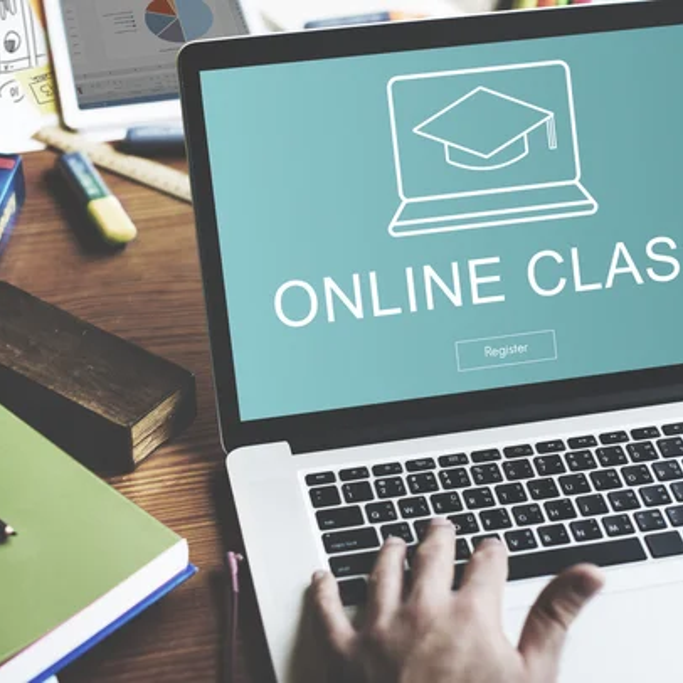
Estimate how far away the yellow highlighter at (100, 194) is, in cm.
106.2
